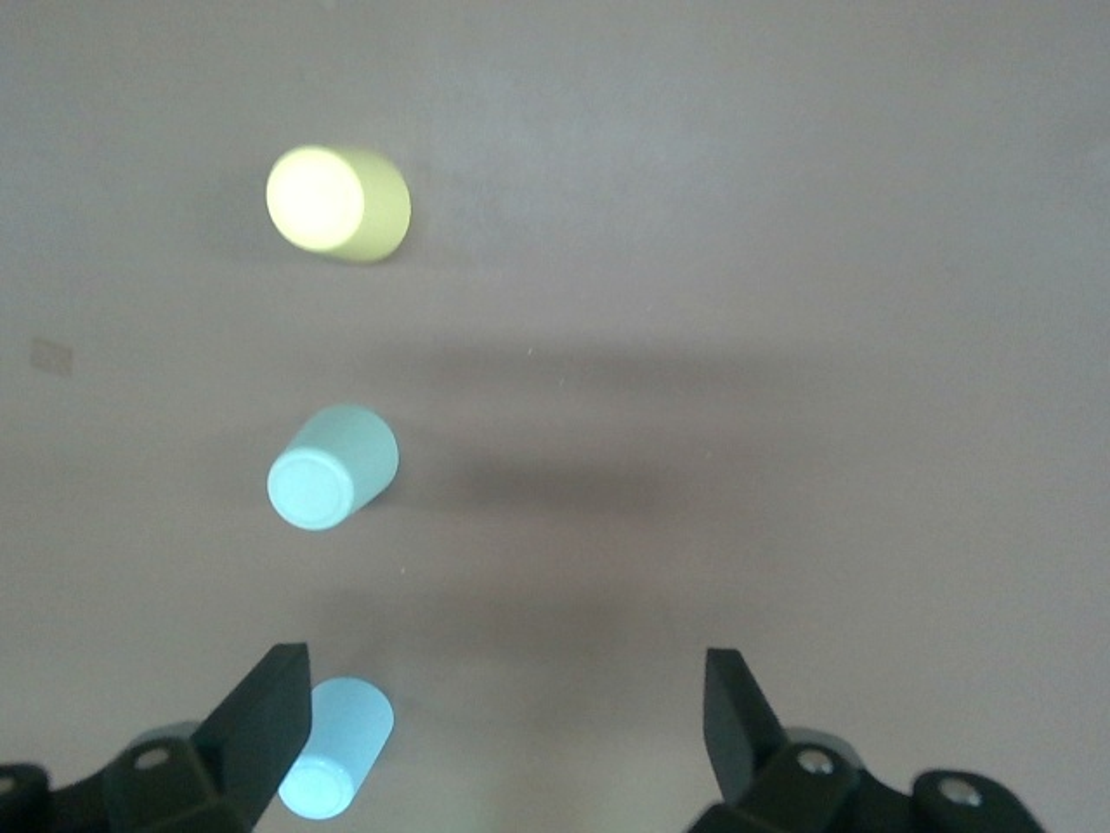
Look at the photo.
If you faced the camera, which of your ears, left or right, would be nearer to the blue cup at (340, 459)?
right
If the robot shifts sideways to the camera's left, does it go away from or toward the blue cup at (340, 459)?
toward
